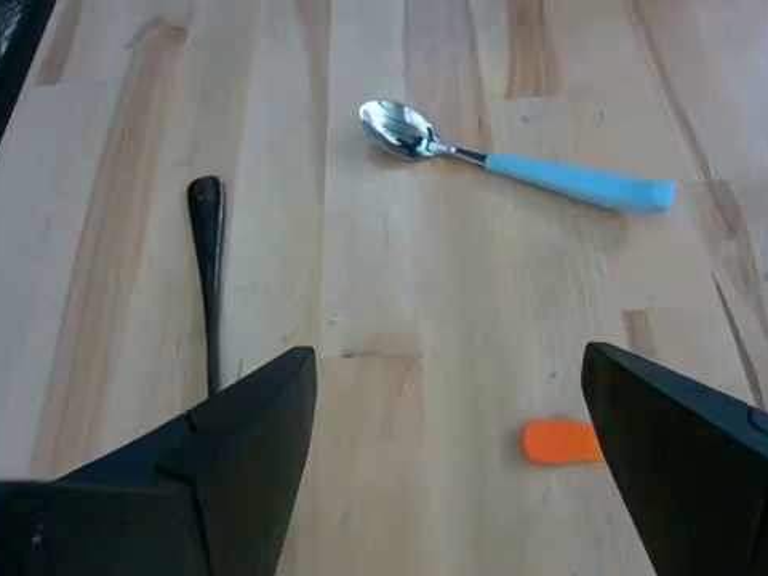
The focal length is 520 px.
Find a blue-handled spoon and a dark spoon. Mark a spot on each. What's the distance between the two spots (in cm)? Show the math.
Blue-handled spoon: pixel (399, 127), depth ≈ 26.0 cm
Dark spoon: pixel (207, 192), depth ≈ 26.2 cm
Difference across the image ≈ 10.2 cm
Depth difference = 26.2 - 26.0 = 0.2 cm
Total distance = √(difference across the image² + depth difference²) = √(10.2² + 0.2²) = 10.2 cm
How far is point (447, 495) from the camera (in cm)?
19.6
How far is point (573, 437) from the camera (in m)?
0.199
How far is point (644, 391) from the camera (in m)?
0.090
